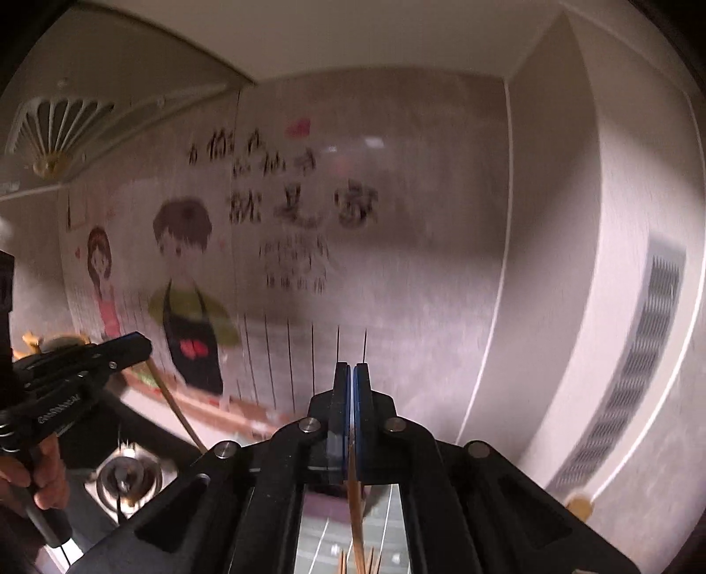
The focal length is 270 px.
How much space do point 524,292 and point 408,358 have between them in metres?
0.20

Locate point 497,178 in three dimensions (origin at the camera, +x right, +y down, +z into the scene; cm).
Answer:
(18.7, -15.5, 28.7)

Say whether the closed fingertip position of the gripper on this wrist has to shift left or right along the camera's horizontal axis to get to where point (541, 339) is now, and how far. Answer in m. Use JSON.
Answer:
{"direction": "right", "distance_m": 0.174}

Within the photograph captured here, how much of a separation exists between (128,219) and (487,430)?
774 mm

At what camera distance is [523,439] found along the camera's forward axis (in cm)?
19.5

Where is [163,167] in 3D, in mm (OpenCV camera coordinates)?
(-357, -249, 376)

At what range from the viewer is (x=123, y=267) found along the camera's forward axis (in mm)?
475

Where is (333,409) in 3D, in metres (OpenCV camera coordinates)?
(-0.006, 0.038, 0.088)

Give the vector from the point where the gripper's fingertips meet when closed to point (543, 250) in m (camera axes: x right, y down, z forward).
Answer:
(0.186, -0.084, 0.084)

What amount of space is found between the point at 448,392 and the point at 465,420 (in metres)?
0.07

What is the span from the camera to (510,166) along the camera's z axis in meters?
0.28

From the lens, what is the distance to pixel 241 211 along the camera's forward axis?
0.37 metres

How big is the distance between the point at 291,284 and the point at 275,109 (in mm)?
266

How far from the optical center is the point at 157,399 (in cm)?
56.5

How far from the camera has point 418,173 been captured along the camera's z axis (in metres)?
0.31

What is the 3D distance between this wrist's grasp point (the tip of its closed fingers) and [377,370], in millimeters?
289

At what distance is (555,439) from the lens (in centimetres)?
17.0

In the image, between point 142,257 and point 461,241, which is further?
point 142,257

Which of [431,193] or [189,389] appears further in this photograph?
[189,389]

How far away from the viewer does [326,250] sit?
36.4 cm

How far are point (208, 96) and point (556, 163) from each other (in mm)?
495

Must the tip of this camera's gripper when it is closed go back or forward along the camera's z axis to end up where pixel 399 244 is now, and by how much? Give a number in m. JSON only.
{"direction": "forward", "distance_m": 0.213}

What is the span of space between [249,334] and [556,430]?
1.469 feet

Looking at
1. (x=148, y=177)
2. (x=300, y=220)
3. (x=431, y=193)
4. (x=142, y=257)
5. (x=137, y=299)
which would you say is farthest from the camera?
(x=137, y=299)

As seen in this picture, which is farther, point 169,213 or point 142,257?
point 142,257

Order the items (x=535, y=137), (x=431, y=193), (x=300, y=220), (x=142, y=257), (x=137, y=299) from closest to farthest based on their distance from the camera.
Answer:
1. (x=535, y=137)
2. (x=431, y=193)
3. (x=300, y=220)
4. (x=142, y=257)
5. (x=137, y=299)

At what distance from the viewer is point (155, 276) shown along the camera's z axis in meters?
0.45
